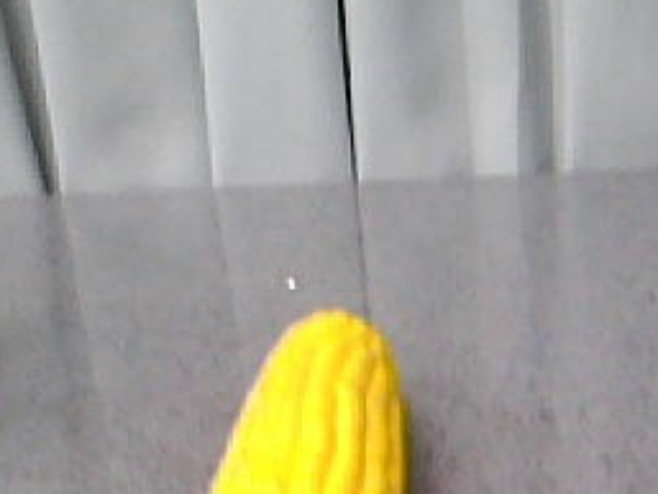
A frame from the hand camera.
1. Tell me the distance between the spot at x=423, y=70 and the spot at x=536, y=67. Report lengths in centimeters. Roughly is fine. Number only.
7
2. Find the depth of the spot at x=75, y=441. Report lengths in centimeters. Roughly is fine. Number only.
45
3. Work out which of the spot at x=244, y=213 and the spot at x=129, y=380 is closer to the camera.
spot at x=129, y=380
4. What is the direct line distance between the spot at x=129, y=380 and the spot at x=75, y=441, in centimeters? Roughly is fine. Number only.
6
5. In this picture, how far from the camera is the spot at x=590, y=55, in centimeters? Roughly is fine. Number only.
75
